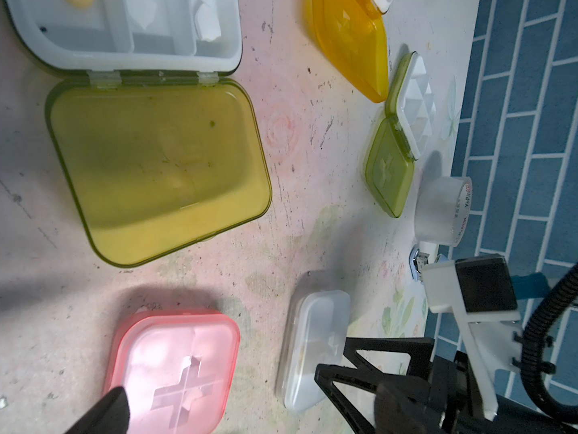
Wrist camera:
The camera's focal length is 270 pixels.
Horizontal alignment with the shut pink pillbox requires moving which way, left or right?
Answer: Left, that's it.
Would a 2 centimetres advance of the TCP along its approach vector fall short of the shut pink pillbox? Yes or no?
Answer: yes
